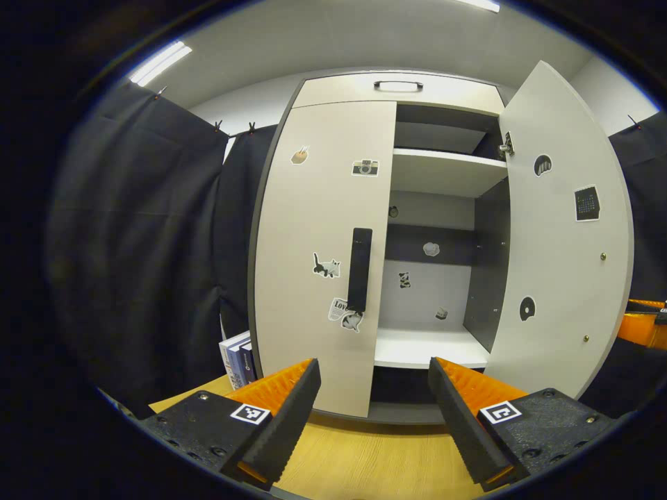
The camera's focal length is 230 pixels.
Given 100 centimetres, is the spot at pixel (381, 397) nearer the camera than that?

yes

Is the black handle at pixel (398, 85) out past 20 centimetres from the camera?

yes

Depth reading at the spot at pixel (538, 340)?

approx. 18.1 centimetres

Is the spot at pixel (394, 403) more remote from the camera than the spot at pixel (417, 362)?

yes

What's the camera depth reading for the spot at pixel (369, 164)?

approx. 37.4 centimetres

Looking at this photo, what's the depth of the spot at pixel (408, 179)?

approx. 50.6 centimetres

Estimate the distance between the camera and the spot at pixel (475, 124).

approx. 36.7 centimetres

